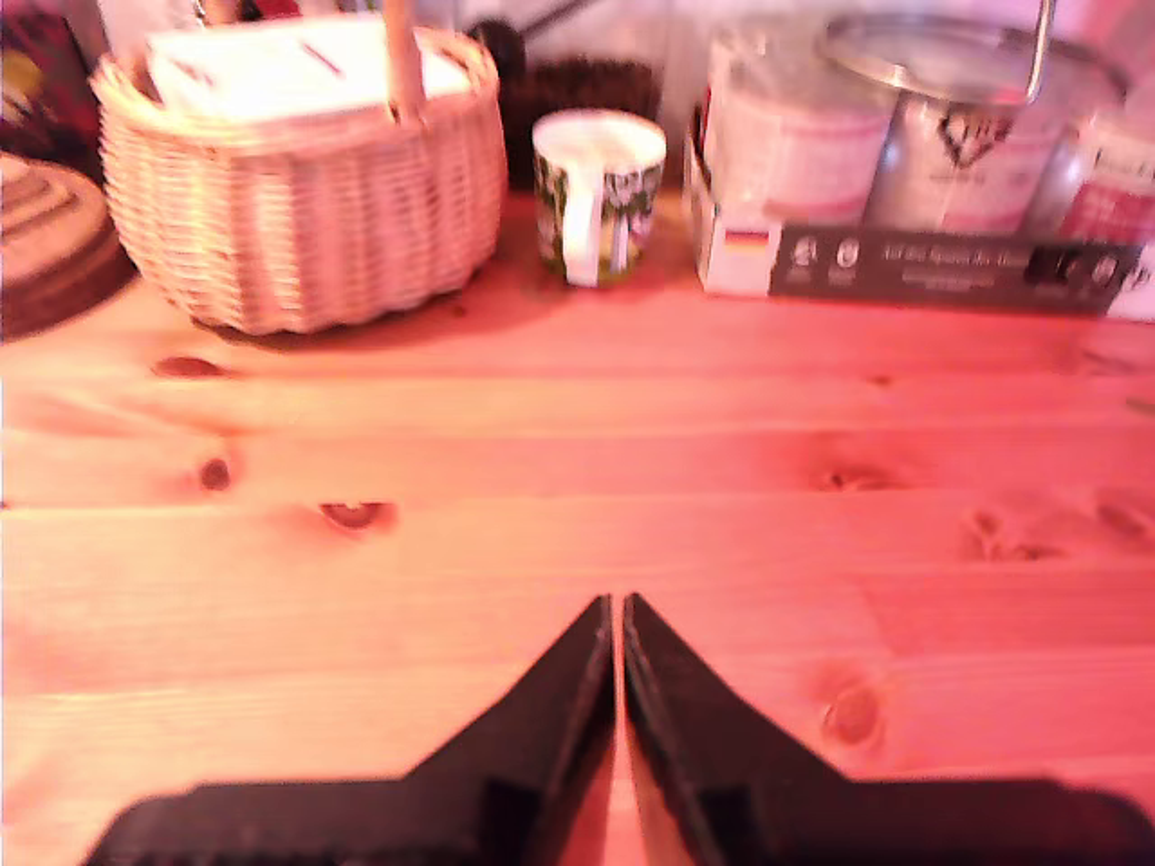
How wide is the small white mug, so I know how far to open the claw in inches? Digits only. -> 2.9
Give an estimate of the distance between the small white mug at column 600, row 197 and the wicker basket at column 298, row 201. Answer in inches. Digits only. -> 6.7
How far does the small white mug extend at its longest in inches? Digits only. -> 4.5
